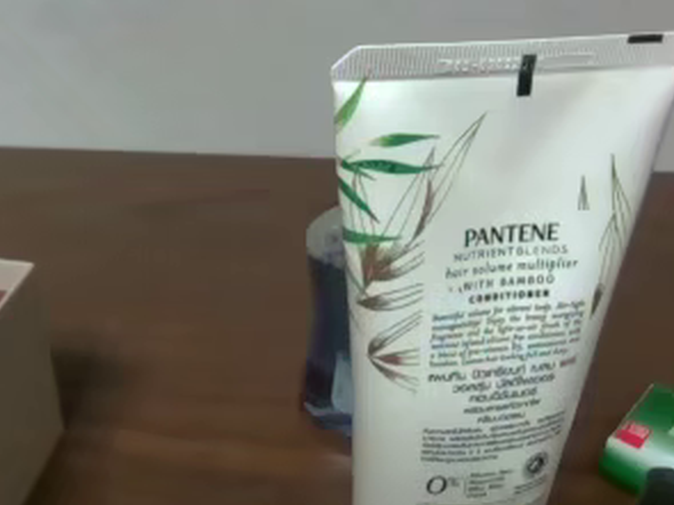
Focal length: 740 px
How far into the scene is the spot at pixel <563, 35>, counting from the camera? Roughly 22.2 in.
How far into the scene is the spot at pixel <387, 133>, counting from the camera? Roughly 5.9 in.
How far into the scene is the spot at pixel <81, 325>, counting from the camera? Roughly 15.9 in.
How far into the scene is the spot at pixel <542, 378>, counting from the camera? Roughly 7.0 in.
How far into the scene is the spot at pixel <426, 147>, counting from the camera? Roughly 6.0 in.
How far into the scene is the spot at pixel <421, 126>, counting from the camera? Roughly 5.9 in.
